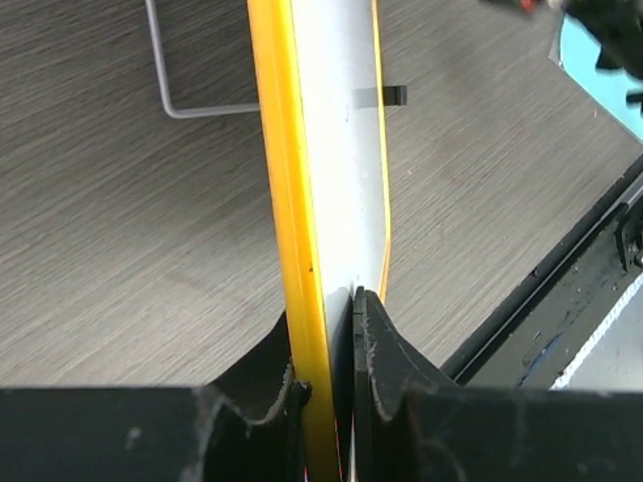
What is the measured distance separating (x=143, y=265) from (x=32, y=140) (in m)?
0.083

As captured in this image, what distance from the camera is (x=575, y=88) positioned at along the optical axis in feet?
1.681

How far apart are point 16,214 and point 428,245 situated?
0.290 meters

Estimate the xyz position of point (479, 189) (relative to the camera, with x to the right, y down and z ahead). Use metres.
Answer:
(0.140, -0.046, 0.448)

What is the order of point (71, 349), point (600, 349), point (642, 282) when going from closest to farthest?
1. point (71, 349)
2. point (600, 349)
3. point (642, 282)

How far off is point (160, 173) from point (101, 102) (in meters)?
0.046

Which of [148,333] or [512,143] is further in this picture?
[512,143]

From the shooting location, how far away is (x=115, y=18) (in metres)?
0.261

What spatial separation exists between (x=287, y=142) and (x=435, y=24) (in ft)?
1.154

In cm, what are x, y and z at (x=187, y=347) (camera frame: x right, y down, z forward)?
(-8.0, 6.4, 31.3)

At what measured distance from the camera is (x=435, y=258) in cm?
42.7

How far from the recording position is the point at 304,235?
0.284 ft

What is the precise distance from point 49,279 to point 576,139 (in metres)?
0.503

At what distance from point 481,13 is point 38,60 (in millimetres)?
330

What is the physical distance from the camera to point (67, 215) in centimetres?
26.4

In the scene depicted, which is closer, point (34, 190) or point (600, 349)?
point (34, 190)

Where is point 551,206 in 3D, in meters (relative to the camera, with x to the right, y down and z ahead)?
(0.239, -0.036, 0.521)

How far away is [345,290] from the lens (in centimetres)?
12.2

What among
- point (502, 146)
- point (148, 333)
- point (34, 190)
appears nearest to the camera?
point (34, 190)

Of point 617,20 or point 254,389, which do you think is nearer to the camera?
point 254,389

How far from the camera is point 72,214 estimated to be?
265mm

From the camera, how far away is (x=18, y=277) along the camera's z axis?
0.839 feet

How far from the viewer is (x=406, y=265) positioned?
40.9 centimetres
